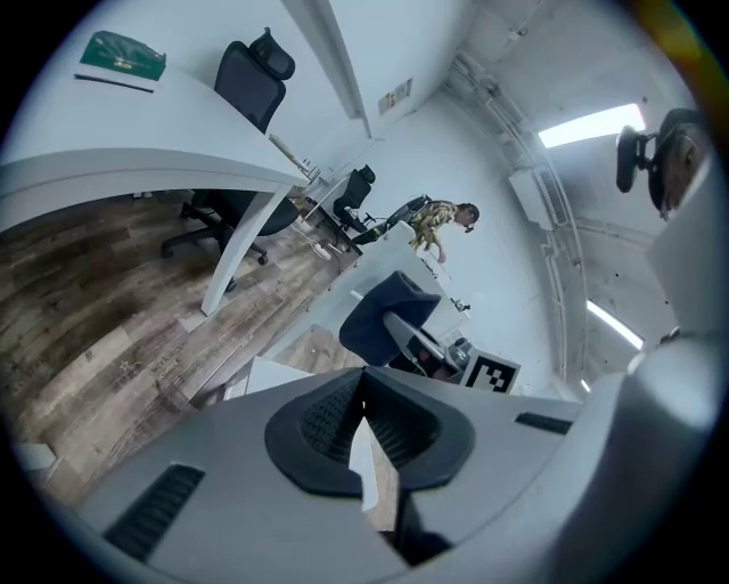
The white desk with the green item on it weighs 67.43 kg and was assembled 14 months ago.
Along the camera's depth axis, how much farther is the surface at [349, 219] than the surface at [292, 261]? Answer: ~0.83 m
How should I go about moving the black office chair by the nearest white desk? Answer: Hold it by its backrest and roll it slowly on its wheels, keeping it clear of the desk legs.
depth of the spot at [367, 325] Answer: ~0.23 m
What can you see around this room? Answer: I can see white desks, black office chairs, a green item on a desk, a dark blue padded object, a black-and-white square marker, people, ceiling lights and a wood-look floor.
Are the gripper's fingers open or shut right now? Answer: The fingertips look nearly shut, meeting at the top with a narrow gap below.
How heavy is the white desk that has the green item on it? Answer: The desk weighs 67.43 kg.
